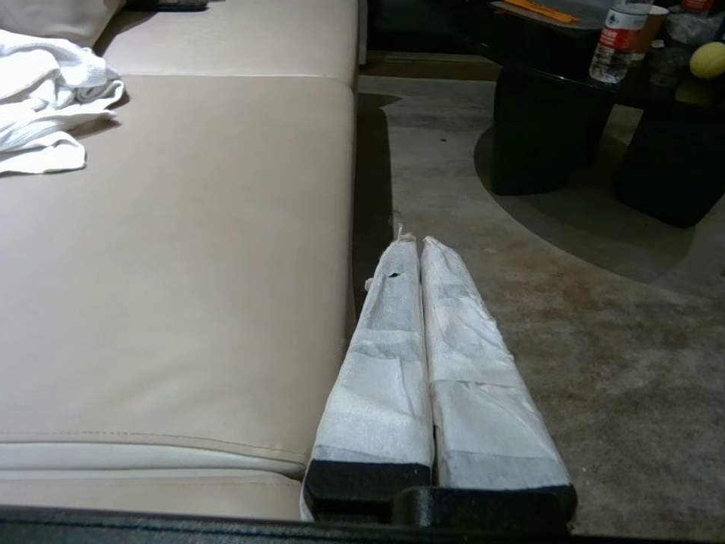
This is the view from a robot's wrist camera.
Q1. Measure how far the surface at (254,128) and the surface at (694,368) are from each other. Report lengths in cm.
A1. 94.3 cm

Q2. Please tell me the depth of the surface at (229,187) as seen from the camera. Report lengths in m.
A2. 0.581 m

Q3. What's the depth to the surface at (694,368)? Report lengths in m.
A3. 0.949 m

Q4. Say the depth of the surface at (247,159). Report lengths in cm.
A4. 63.4 cm

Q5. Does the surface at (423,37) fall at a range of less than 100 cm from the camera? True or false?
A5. false

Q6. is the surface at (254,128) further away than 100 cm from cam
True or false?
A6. false

